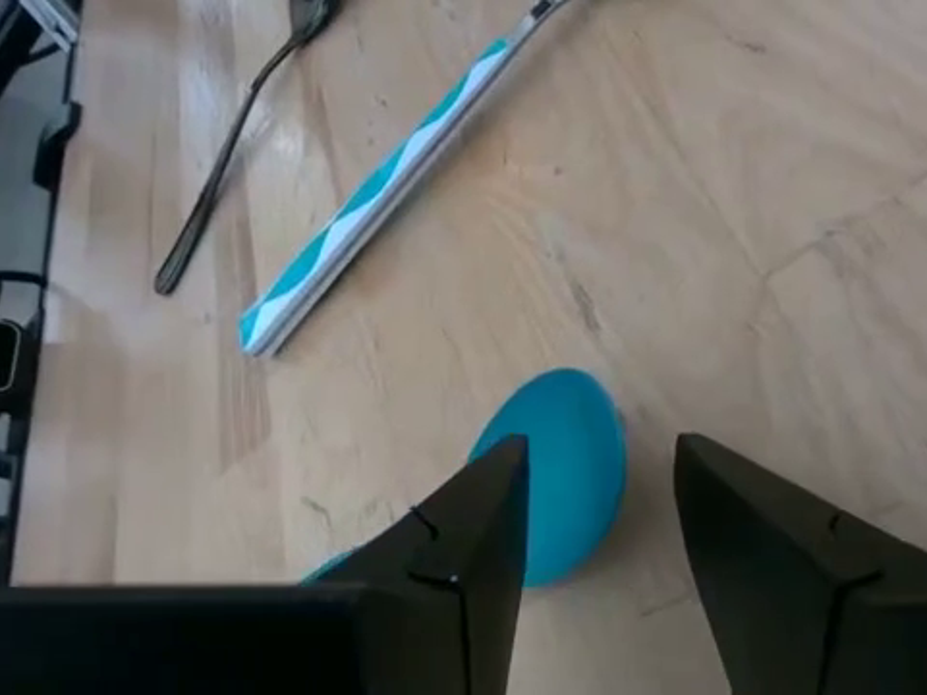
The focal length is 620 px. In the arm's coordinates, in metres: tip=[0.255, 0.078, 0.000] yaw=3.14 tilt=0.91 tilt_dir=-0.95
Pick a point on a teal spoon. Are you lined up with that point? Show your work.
Teal spoon: at (553, 479)
Going straight down, the gripper lands at: (600, 454)
Offset right in the image ≈ -0.010 m
Offset up in the image ≈ -0.003 m
Image right, in the arm's axes = (cos(yaw), sin(yaw)) = (cos(3.14), sin(3.14)) = (-1.000, 0.002)
Image up, in the arm's axes = (-sin(yaw), cos(yaw)) = (-0.002, -1.000)
Move = offset right × image right + offset up × image up = -0.010 × (-1.000, 0.002) + (-0.003) × (-0.002, -1.000) = (0.010, 0.003) m
Target = tip + move = (0.255, 0.078) + (0.010, 0.003) = (0.265, 0.081) m
Distance to move = √(0.010² + 0.003²) = 0.010 m
Lined up (within 0.02 m)? 0.010 < 0.02, so yes
